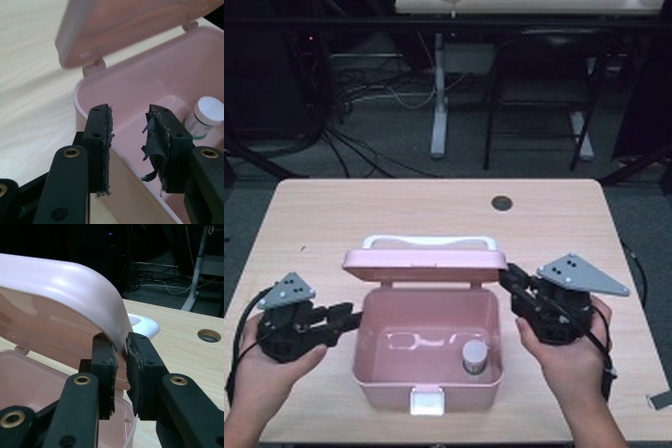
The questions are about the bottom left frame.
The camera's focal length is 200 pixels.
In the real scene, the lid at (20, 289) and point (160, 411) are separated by 7.4 cm, point to point.
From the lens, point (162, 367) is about 7.5 cm away.
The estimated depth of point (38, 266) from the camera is 8.8 cm.
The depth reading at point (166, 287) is 202.2 cm.
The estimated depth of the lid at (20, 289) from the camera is 8.4 cm.
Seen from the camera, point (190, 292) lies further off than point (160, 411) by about 166.7 cm.
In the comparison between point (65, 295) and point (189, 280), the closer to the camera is point (65, 295).
